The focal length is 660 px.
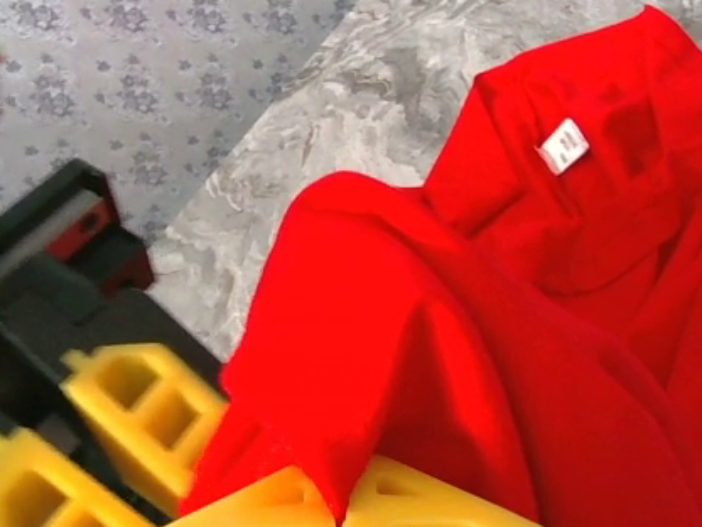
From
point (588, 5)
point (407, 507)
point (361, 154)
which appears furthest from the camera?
point (361, 154)

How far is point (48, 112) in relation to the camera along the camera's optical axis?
659 mm

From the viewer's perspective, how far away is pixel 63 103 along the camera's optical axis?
66.2cm

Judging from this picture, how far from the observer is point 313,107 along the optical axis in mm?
653

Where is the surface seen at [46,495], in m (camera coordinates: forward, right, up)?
(0.122, -0.057, -0.044)

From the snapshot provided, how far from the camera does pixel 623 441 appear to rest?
0.328ft

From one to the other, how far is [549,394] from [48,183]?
0.405ft

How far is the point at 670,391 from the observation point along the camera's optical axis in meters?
0.267

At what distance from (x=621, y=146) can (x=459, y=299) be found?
13.13 inches

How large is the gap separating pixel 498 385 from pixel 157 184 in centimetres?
71.7

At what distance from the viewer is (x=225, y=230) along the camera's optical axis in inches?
25.07

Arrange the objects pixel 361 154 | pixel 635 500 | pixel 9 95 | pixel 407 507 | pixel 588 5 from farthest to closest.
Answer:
pixel 9 95
pixel 361 154
pixel 588 5
pixel 635 500
pixel 407 507

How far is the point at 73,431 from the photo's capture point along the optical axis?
0.156 meters

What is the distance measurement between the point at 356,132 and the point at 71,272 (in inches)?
18.32

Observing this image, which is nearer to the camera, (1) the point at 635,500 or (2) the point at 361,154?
(1) the point at 635,500

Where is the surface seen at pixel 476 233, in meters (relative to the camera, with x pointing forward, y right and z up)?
(0.434, 0.082, 0.020)

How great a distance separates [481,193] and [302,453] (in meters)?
0.387

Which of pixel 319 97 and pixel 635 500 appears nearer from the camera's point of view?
pixel 635 500

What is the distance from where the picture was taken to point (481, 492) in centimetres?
8.8

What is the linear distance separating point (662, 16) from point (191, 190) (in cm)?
53.8

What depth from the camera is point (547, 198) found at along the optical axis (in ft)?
1.365

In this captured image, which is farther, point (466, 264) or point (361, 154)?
point (361, 154)

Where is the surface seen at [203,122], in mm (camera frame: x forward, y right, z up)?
(749, -170, 162)
